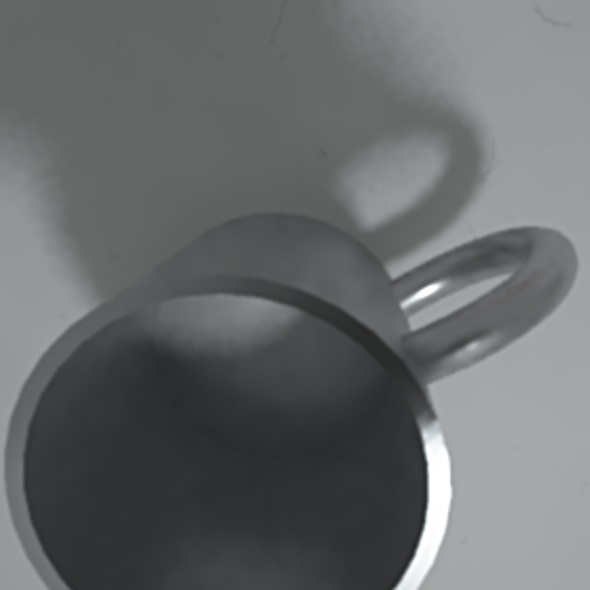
Give an estimate of the distance between the surface at (320,51) and the mug @ (256,432). Reply in plain English.
Looks like 0.101 m.
I want to know how far the mug @ (256,432) is from the camera. Reply in plain English.
Roughly 0.209 m.
i need the depth for the surface at (37,337)
Reply in plain English.
Roughly 0.212 m.
For this image, determine the depth of the surface at (75,250). Reply in plain English.
The camera is 0.206 m from the surface at (75,250).
What's the straight distance from the surface at (75,250) over to the surface at (37,337)? Reply in plain English.
I'd say 0.027 m.
Under 0.3 m from the camera, the surface at (58,47)? Return a boolean.
true
Find the distance between the surface at (316,144) and the surface at (58,47). Reply in plain English.
About 0.067 m apart.
